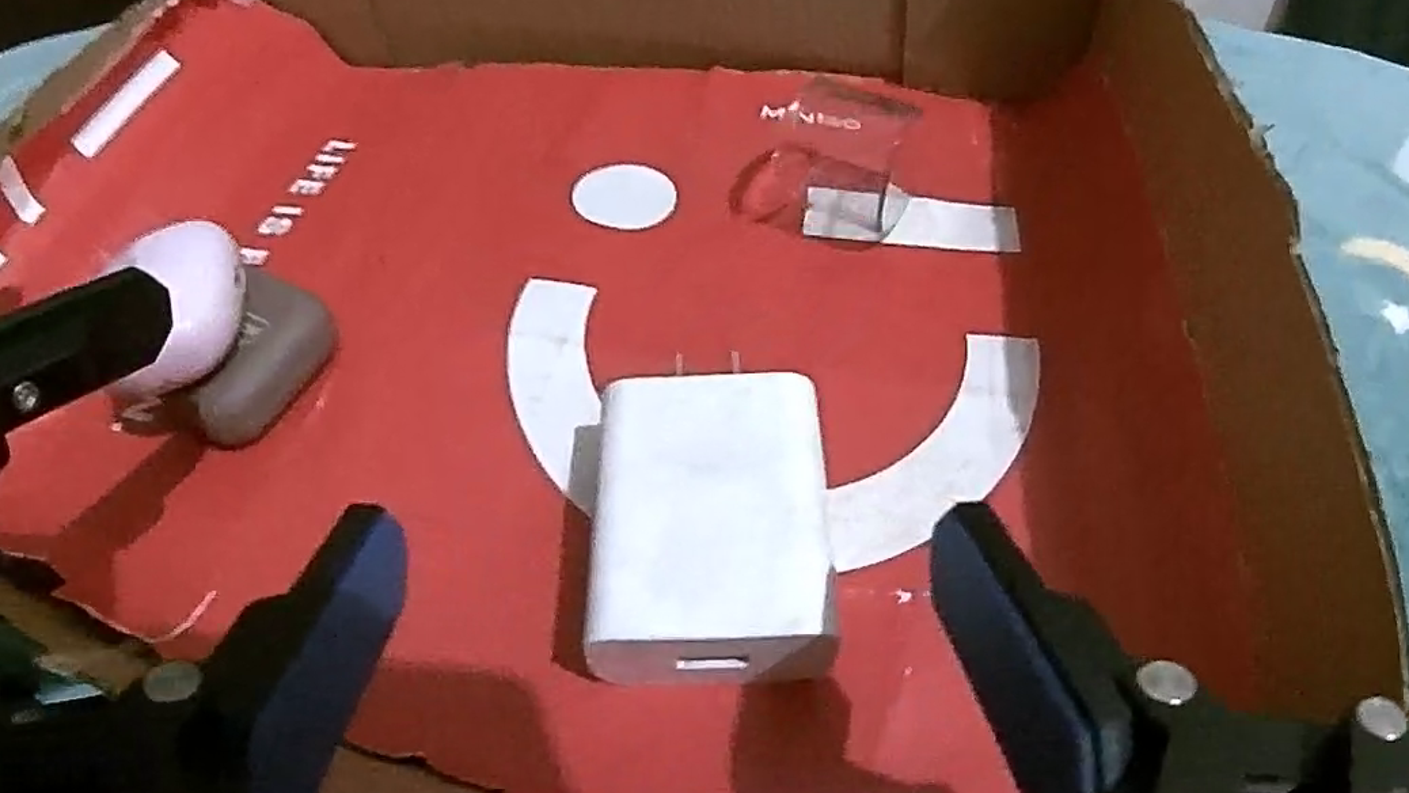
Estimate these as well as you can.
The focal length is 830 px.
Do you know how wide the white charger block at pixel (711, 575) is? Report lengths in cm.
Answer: Approximately 4.2 centimeters.
